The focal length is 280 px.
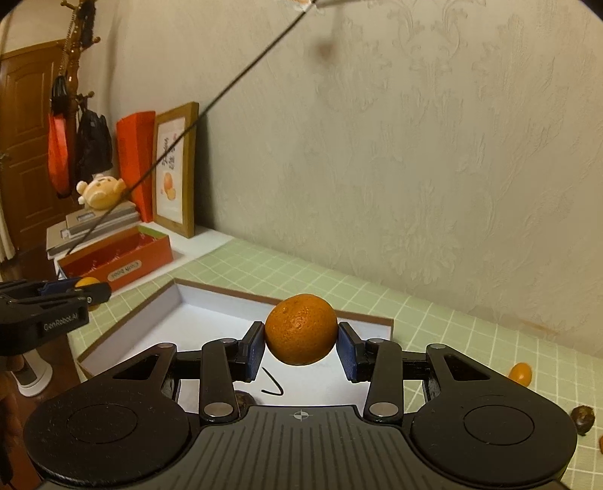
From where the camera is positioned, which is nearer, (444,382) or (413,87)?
(444,382)

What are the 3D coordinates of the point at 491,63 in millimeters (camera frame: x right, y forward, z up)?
(250, 238, 259)

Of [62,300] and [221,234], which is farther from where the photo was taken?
[221,234]

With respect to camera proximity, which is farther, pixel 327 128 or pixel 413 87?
pixel 327 128

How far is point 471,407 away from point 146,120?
96.0 centimetres

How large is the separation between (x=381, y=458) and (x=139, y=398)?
0.057m

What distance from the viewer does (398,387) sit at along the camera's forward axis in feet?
0.218

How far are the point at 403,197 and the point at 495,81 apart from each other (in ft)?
0.766

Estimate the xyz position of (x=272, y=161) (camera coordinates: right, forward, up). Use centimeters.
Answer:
(-5.8, 53.9, 19.8)

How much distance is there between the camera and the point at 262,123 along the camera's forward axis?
20.44 inches

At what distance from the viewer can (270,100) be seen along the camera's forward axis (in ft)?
1.588

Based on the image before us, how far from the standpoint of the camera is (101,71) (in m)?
1.037

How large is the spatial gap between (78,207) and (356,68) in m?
1.311

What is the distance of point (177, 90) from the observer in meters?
0.649

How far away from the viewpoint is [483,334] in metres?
0.329

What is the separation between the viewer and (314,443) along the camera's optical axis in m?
0.048

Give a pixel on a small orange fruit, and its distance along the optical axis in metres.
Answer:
(520, 373), 0.231 metres

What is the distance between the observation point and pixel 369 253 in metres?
0.481
